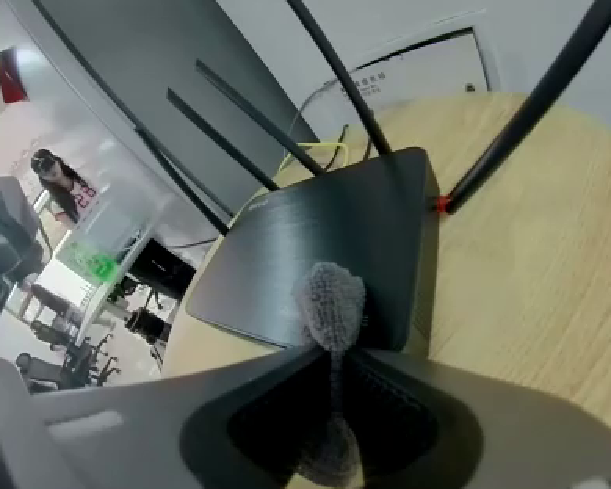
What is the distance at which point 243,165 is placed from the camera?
295 mm

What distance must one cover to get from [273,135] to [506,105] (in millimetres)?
273

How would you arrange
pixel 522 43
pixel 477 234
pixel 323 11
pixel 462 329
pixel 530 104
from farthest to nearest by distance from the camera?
1. pixel 323 11
2. pixel 522 43
3. pixel 477 234
4. pixel 462 329
5. pixel 530 104

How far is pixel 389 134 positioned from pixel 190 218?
1.451ft

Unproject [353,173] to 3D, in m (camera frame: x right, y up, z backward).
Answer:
(0.043, 0.065, -0.205)

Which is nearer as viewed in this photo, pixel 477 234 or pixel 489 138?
pixel 477 234

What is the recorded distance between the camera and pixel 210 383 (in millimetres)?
69

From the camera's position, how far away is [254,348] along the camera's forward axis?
8.31 inches

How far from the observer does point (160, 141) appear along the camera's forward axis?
418mm

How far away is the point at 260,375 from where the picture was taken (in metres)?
0.08

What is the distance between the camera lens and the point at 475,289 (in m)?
0.12

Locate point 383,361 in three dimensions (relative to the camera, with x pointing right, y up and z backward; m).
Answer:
(0.030, -0.047, -0.086)

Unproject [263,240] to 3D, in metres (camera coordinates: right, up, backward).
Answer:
(-0.041, 0.004, -0.230)

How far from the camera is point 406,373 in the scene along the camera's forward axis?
0.241 feet

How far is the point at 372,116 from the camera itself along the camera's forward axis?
186 mm

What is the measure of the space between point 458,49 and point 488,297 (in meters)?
0.33

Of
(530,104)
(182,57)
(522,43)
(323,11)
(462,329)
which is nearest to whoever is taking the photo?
(530,104)

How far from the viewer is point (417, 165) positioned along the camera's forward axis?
15.8 centimetres

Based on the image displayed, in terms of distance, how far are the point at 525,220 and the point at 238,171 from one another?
0.55 meters

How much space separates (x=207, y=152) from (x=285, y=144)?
323 mm

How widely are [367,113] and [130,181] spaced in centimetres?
57.0

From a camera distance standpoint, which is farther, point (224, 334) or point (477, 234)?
point (224, 334)

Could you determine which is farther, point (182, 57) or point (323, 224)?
point (182, 57)
